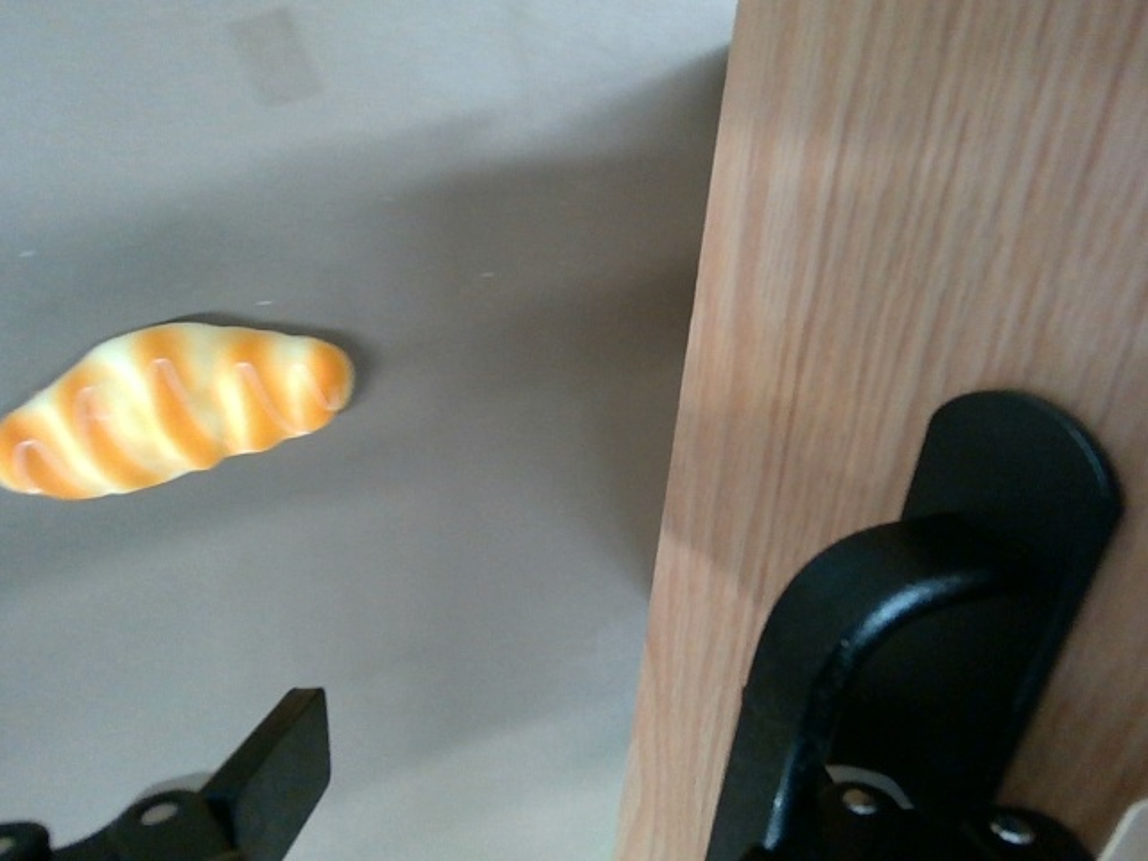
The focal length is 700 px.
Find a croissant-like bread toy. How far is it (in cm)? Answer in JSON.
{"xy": [169, 399], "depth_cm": 26.7}
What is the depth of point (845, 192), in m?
0.134
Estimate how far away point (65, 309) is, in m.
0.275
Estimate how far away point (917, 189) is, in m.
0.120
